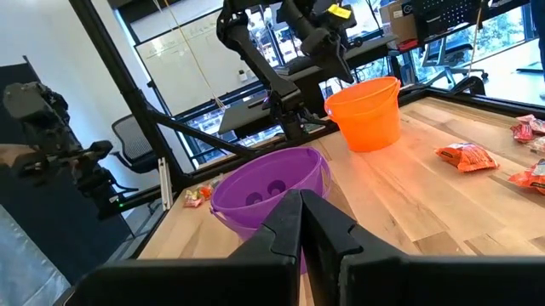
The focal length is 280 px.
Drag the orange bucket seen at 366,100 horizontally toward the nearest side edge of the frame. Which of its sides is at the back, right or left?
(a) left
(b) right
a
If the orange bucket seen at 366,100 gets towed away from the middle of the image, which side goes last, left or right?
(a) right
(b) left
b
